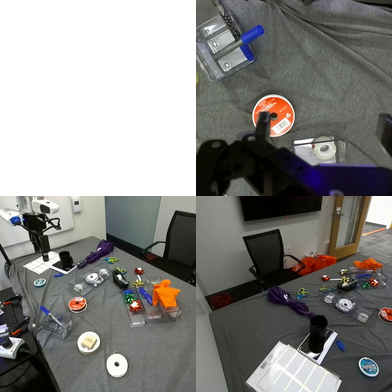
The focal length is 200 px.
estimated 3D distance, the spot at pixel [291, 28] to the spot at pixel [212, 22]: 0.17 m.
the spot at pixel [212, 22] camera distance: 0.43 m.
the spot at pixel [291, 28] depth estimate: 0.47 m.
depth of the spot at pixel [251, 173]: 0.12 m.
